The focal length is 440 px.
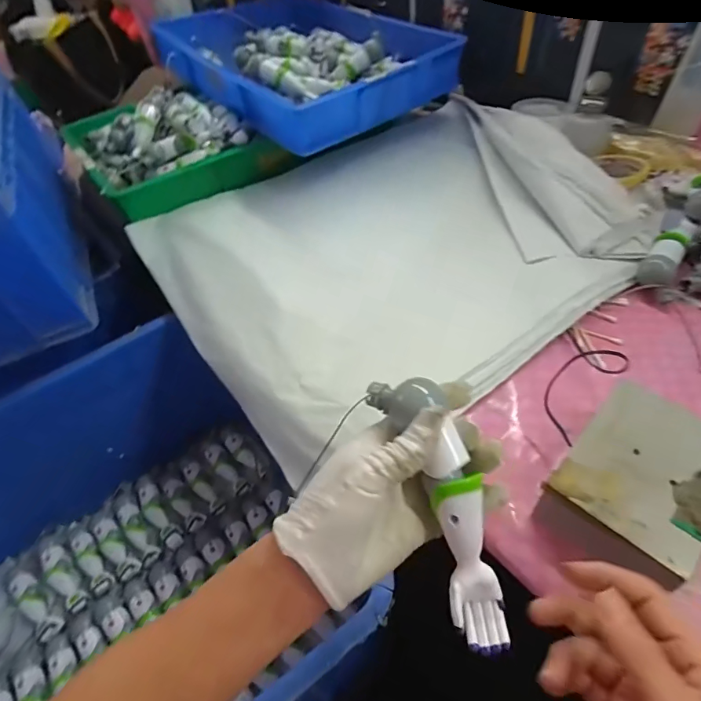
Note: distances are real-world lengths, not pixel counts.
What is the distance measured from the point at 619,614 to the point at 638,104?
0.705m

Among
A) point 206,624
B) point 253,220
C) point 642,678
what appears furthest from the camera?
point 253,220

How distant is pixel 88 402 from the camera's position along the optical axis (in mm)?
649

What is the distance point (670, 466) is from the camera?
1.044 ft

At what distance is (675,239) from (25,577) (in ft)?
3.285

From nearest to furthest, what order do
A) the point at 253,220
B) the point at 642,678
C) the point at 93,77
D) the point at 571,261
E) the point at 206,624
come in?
the point at 642,678
the point at 206,624
the point at 571,261
the point at 253,220
the point at 93,77

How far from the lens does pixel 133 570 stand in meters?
0.662

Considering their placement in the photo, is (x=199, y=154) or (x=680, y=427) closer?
(x=680, y=427)

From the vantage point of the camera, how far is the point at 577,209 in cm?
52.2

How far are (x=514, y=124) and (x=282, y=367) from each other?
0.510m

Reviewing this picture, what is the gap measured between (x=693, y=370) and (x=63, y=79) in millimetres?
1260

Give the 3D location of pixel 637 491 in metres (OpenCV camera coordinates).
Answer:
(0.198, 0.098, 0.310)

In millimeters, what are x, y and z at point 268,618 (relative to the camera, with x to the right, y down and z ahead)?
(-44, 145, 245)

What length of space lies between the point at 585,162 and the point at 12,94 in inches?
37.13

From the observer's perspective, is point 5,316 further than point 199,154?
No

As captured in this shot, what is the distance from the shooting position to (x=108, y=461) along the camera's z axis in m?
0.731

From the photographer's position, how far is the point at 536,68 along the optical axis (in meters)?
0.726

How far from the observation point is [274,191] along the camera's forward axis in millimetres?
724

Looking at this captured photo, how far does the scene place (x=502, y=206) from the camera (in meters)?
0.595

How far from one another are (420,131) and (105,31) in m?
0.804

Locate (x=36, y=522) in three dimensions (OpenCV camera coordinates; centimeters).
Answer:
(-49.6, 27.1, 70.6)

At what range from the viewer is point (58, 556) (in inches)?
26.98

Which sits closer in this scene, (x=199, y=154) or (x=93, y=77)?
(x=199, y=154)
